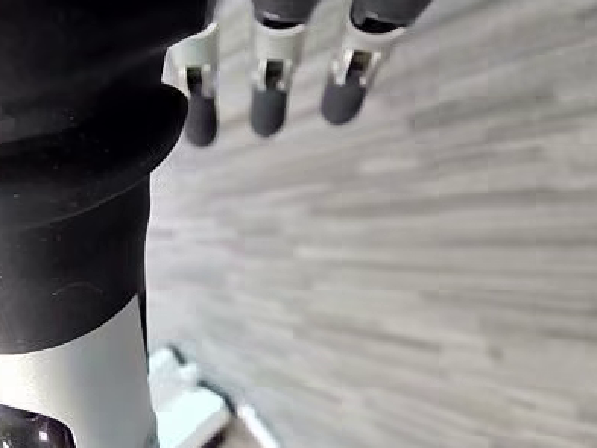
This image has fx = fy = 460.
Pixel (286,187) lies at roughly 108.0 cm from the camera.
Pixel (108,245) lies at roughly 6.4 cm from the camera.
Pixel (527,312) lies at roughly 81.5 cm from the camera.
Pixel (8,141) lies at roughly 4.8 cm from the camera.
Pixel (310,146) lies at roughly 94.2 cm from the camera.
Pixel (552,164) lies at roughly 64.6 cm from the camera.
